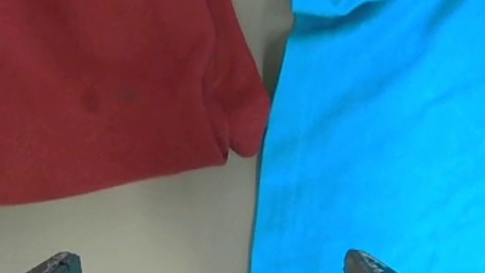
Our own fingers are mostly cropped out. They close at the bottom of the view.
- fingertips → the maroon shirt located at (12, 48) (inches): 7.1
